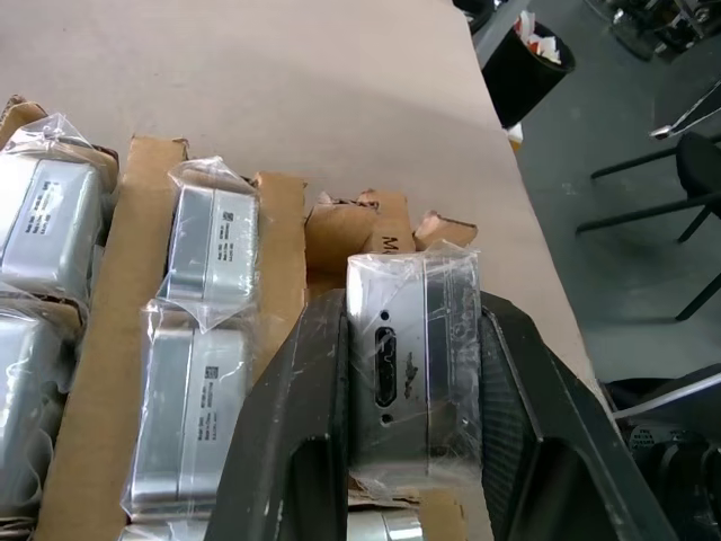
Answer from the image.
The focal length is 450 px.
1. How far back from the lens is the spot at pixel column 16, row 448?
8.8cm
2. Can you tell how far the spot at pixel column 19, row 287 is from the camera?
10.2cm
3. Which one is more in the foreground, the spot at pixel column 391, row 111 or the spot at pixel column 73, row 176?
the spot at pixel column 73, row 176
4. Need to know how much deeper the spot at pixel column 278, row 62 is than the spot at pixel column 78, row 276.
14.9cm
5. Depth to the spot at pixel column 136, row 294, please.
12.1cm
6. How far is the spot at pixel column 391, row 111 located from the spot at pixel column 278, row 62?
7.4cm
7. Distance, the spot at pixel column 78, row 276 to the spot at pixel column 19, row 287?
1.3cm
